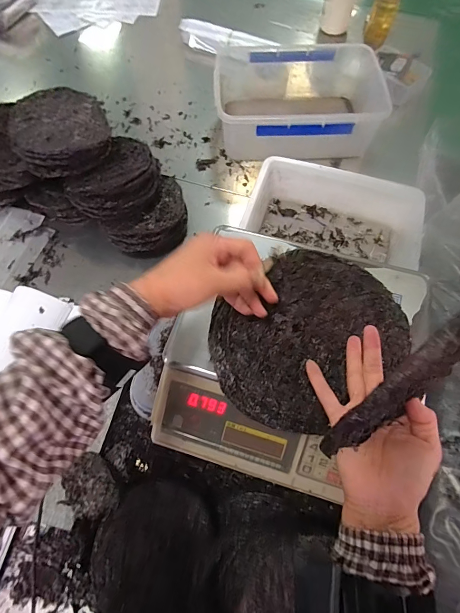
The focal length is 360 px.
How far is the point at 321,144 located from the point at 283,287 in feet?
2.208

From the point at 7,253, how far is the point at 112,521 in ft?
2.060

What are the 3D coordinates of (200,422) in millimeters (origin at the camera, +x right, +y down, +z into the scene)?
(-40, 157, 482)

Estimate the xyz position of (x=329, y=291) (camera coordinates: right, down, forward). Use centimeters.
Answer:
(11.6, -1.8, 41.7)

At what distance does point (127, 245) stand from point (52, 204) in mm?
217

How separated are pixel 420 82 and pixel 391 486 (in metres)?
1.166

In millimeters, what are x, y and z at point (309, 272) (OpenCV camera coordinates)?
(94, -40, 422)

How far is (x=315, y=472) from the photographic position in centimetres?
46.1

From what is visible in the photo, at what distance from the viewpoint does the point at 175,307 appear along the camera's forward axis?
33.5 centimetres

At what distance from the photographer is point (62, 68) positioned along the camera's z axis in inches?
44.40

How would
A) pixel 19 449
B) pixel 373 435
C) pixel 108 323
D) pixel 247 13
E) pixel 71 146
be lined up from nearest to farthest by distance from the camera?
1. pixel 19 449
2. pixel 108 323
3. pixel 373 435
4. pixel 71 146
5. pixel 247 13

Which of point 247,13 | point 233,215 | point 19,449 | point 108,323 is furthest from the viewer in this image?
point 247,13

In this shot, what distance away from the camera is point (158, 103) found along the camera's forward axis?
1.060m

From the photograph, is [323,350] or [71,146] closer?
[323,350]

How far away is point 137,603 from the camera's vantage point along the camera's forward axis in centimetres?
51.5

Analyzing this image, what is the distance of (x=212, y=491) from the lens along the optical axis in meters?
0.600

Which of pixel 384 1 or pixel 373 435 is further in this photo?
pixel 384 1

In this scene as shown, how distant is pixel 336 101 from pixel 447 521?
1085mm

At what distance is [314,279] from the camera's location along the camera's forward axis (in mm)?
420

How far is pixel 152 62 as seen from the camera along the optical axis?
1.137 meters

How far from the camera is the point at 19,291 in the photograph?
716mm

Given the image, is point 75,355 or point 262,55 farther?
point 262,55

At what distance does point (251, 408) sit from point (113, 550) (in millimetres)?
373
